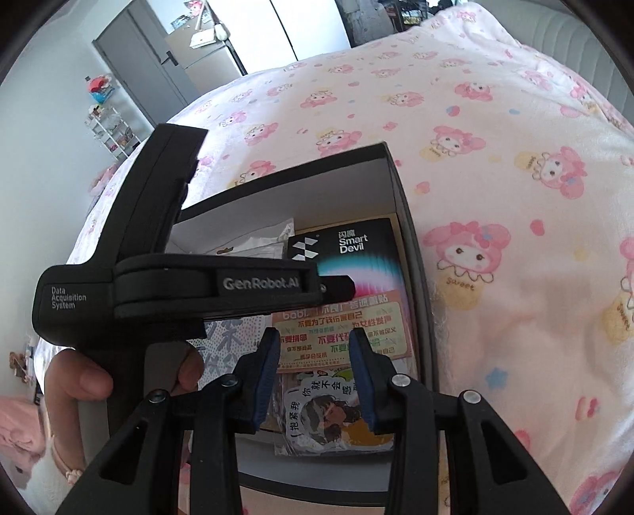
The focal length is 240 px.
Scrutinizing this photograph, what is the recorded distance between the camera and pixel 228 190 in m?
0.225

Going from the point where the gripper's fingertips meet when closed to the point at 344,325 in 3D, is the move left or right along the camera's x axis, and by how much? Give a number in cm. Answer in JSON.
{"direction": "right", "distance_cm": 2.3}

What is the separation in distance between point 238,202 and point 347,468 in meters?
0.274

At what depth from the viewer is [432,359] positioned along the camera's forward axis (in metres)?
0.098

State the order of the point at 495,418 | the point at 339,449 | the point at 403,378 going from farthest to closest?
the point at 339,449, the point at 403,378, the point at 495,418

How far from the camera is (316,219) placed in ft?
0.849

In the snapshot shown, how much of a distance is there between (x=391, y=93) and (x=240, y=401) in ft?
1.906

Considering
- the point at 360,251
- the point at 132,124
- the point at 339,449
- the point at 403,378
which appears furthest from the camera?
the point at 132,124

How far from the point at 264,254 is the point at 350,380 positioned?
0.151 meters

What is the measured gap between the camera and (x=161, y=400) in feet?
0.202

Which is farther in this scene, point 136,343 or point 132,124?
point 132,124

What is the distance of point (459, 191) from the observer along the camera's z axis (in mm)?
233

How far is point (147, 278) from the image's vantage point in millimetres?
60

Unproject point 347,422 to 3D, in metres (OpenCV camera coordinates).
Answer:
(0.024, 0.105, 0.146)

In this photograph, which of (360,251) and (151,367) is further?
(360,251)

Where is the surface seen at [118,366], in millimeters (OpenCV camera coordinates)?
(-80, 39, 70)

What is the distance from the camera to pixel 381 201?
0.762ft

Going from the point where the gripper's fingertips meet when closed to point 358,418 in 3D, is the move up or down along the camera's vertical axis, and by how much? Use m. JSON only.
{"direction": "down", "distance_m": 0.065}

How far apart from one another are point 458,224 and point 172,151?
0.809ft

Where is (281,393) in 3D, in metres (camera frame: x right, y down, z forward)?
(-0.025, 0.096, 0.174)

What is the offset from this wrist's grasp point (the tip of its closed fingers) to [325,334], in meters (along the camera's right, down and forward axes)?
(0.008, 0.012, 0.055)

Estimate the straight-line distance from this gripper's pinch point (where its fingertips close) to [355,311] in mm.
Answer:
65

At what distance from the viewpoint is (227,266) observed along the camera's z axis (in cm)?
7.6

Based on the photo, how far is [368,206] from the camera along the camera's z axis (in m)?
0.239

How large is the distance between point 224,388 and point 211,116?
34.29 inches

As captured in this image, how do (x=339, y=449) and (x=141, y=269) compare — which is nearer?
(x=141, y=269)

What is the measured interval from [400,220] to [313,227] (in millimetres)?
97
